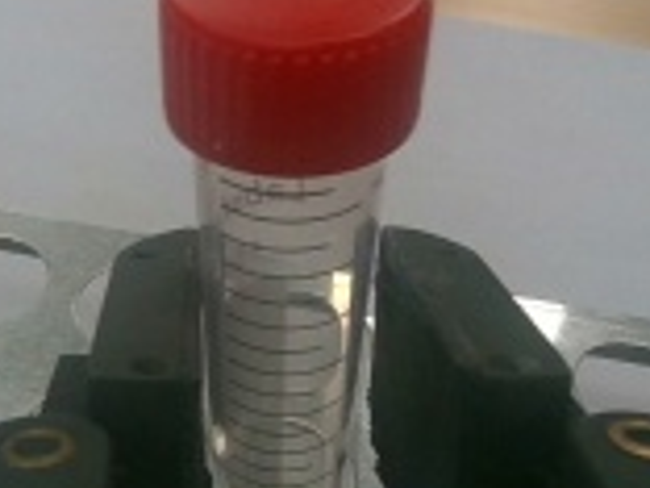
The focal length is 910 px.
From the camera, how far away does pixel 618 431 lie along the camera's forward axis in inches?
2.89

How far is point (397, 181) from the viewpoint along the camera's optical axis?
0.27 metres

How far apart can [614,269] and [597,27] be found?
0.546ft

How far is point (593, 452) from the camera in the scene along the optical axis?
0.07 meters

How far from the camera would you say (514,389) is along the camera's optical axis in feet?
0.25

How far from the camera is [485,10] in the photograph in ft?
1.27

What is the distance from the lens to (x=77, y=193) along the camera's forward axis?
0.25m

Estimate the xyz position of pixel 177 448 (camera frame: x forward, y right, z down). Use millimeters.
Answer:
(72, -12, 17)

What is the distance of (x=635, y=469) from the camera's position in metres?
0.07

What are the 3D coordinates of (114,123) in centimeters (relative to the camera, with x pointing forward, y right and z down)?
(27.6, -6.5, -3.7)

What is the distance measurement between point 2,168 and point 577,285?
0.532 ft

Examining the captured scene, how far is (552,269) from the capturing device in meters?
0.25

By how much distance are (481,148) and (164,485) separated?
0.23 m

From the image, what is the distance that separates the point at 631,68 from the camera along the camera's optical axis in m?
0.33

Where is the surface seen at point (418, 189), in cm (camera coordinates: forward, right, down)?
(26.8, 2.6, -1.5)

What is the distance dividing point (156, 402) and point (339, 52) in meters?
0.03
